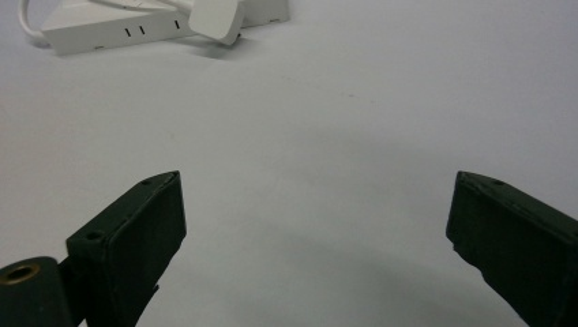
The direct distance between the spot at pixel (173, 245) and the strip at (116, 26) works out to 24.7 cm.
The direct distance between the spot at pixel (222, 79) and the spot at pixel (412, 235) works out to 16.7 cm.
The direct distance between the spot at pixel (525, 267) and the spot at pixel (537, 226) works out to 1.1 cm.
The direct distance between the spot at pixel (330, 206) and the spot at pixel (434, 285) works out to 5.5 cm.
